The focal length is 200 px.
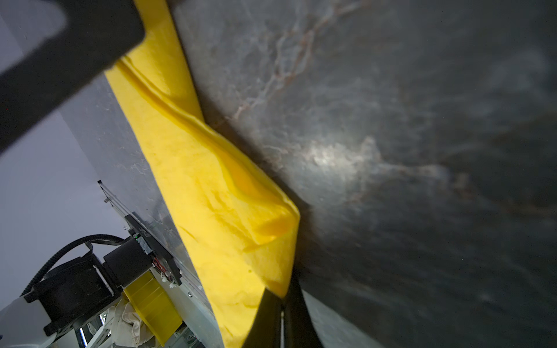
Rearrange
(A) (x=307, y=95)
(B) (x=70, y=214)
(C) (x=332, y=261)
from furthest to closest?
(B) (x=70, y=214) > (C) (x=332, y=261) > (A) (x=307, y=95)

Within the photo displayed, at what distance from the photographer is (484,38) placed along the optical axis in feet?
0.10

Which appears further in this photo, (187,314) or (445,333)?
(187,314)

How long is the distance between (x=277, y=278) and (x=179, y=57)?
0.09 metres

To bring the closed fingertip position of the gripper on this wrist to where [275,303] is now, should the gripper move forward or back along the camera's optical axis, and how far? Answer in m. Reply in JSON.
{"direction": "back", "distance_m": 0.024}

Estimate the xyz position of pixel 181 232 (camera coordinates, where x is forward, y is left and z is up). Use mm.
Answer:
(132, 68, -41)

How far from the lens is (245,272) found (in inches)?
4.10

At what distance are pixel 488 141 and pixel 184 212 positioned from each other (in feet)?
0.42

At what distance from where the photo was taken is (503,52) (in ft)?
0.10

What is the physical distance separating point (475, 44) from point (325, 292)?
89mm

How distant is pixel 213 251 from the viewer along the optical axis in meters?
0.12

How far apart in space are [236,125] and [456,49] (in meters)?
0.06

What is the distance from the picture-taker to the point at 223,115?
0.244 ft

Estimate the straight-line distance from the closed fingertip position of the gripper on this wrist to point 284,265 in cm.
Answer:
2.5

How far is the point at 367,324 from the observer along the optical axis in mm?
77

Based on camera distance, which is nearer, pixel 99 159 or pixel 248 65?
pixel 248 65

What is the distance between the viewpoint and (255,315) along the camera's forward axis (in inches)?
2.65

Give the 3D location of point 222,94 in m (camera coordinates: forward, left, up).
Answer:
(0.070, 0.021, 0.024)

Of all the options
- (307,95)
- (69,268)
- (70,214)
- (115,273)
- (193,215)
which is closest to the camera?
(307,95)

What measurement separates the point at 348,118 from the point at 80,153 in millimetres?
676

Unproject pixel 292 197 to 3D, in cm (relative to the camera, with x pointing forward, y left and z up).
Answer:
(7.2, -0.4, -1.0)

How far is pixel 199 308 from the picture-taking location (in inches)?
13.19

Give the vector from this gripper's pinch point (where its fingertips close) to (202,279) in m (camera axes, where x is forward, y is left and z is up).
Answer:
(0.051, 0.058, -0.028)

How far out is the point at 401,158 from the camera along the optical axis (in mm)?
44

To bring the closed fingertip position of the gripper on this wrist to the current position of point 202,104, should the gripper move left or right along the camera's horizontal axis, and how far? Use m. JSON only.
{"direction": "left", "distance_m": 0.031}
